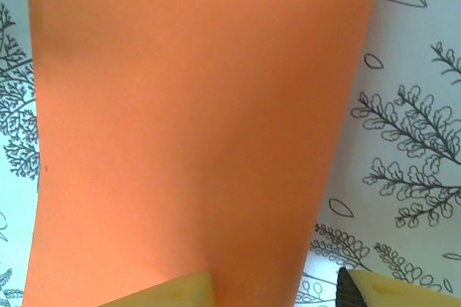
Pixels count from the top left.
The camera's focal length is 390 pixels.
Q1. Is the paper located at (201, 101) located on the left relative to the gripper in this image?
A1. Yes

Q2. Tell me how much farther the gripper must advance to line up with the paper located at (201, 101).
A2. Roughly 2.7 cm

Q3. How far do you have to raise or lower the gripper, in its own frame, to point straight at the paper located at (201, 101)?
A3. Up: 3.8 cm

